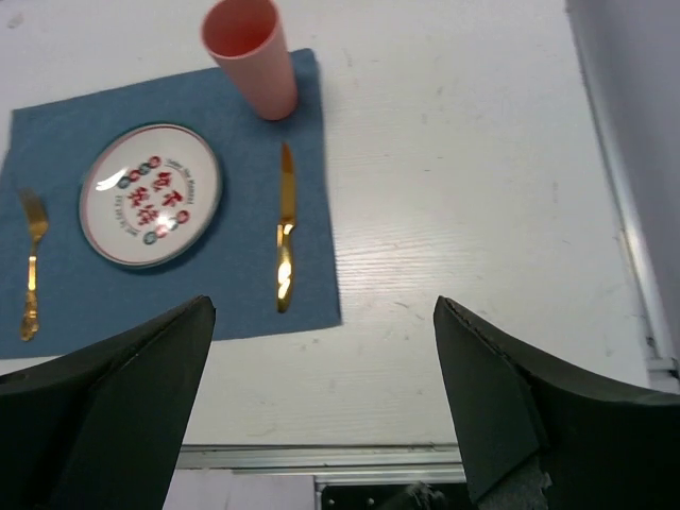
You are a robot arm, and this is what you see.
Input: how far is the pink cup away from the gripper tips
[m] Digits only.
Output: 0.434
Input: how far is the gold knife away from the gripper tips
[m] Digits only.
Output: 0.360
